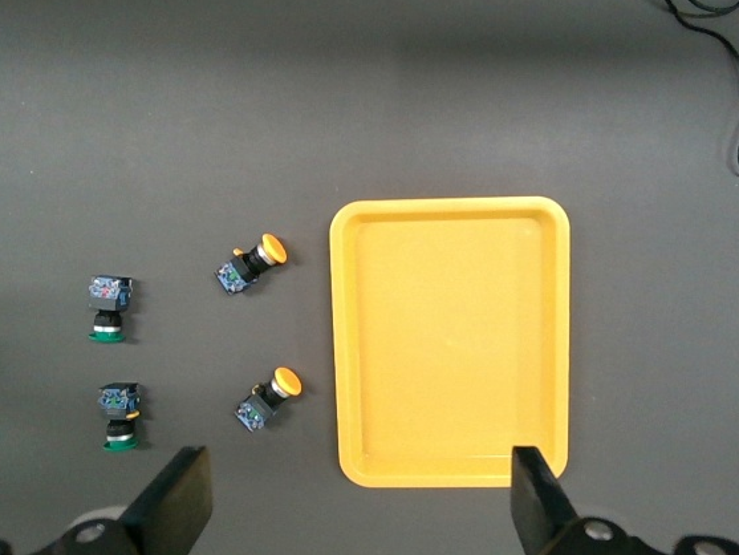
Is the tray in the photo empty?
Yes, it's empty.
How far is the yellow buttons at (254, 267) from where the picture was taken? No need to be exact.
60 cm
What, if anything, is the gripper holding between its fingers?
The gripper isn't holding anything.
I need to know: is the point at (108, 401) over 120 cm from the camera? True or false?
false
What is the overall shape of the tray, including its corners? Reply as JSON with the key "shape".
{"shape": "rectangle with rounded corners"}
